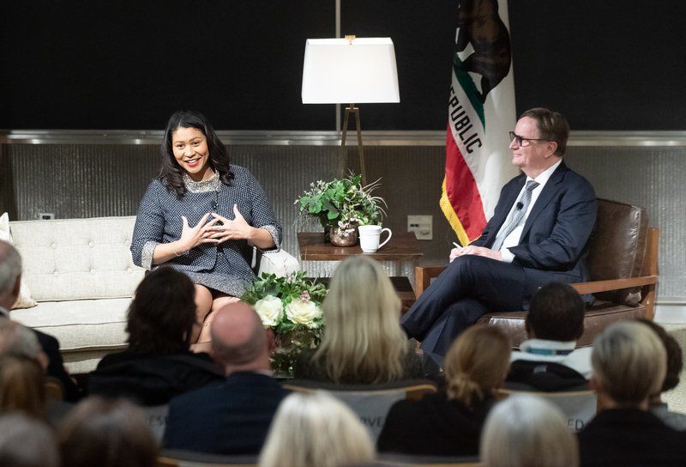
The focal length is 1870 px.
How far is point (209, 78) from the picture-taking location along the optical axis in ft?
34.8

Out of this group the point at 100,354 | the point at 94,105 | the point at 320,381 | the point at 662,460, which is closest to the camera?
the point at 662,460

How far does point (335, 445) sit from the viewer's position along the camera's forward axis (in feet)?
9.26

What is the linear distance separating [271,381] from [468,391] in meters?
0.48

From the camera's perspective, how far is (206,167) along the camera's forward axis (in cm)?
819

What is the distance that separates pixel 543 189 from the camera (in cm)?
809

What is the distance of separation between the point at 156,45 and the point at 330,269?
1.67m

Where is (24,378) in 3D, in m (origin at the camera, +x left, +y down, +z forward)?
(0.60, 0.27, 3.54)

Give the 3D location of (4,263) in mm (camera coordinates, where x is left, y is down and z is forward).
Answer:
(956, 84, 5296)

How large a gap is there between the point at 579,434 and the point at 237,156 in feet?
23.2

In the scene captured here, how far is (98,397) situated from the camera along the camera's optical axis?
10.0 feet

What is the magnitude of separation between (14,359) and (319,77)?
5.23 metres

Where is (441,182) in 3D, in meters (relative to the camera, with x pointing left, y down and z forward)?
(-0.57, -0.30, 10.90)

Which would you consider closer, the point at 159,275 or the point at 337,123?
the point at 159,275

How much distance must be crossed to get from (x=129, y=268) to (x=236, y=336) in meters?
4.51

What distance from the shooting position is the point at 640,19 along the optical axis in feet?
34.9

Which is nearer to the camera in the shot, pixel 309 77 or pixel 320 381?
pixel 320 381

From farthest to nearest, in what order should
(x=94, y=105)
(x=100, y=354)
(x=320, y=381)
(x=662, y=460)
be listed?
(x=94, y=105)
(x=100, y=354)
(x=320, y=381)
(x=662, y=460)

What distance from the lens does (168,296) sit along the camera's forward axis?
16.4 ft

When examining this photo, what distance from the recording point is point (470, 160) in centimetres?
999

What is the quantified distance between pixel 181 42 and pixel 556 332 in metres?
5.75

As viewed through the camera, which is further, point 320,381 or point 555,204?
point 555,204

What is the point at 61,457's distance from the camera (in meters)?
2.82
